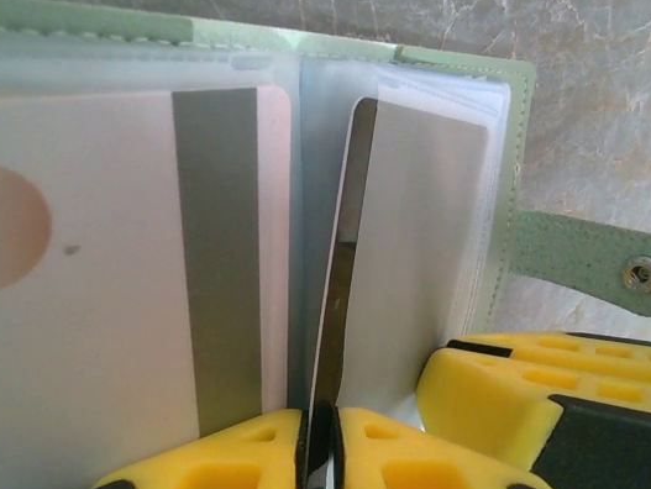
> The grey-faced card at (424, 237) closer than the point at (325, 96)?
nope
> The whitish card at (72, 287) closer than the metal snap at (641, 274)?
yep
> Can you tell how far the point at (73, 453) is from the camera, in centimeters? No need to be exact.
6
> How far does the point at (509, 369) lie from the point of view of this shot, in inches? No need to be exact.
4
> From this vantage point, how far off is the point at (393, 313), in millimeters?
108
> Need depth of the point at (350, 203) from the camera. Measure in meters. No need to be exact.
0.09
